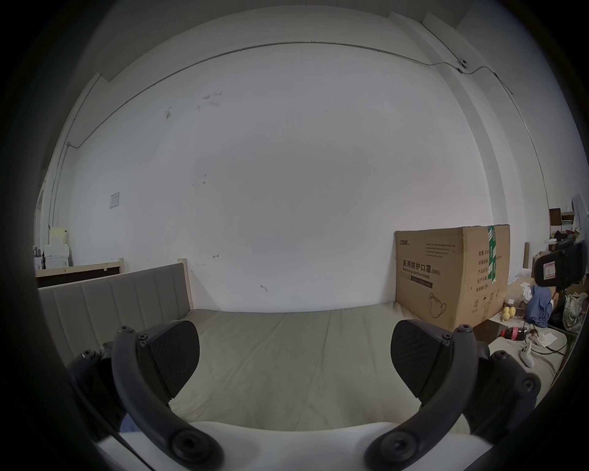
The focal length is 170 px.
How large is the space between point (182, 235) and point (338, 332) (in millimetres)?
1241

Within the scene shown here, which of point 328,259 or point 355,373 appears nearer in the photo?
point 355,373

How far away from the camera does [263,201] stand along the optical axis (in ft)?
3.70

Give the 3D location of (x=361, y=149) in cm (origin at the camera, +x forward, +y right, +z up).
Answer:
(109.5, 47.6, 62.2)

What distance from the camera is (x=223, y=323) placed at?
2.980 feet

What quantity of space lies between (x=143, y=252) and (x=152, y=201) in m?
0.46

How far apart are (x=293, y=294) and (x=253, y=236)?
1.543 ft

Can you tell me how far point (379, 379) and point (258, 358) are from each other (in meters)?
0.47

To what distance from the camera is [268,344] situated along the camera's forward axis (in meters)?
0.70

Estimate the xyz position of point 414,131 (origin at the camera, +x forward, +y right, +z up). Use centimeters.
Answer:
(106.6, 101.3, 89.2)

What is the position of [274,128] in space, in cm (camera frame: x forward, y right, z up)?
(112.8, -15.3, 79.9)

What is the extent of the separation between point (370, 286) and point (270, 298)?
685mm

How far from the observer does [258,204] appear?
1.13 meters

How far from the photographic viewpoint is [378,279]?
1.09m

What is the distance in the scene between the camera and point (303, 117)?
1.12m

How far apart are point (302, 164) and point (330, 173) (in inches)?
7.73

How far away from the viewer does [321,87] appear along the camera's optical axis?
43.75 inches

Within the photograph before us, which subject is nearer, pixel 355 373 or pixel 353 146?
pixel 355 373

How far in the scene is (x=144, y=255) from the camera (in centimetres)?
114.9

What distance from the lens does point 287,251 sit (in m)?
1.12
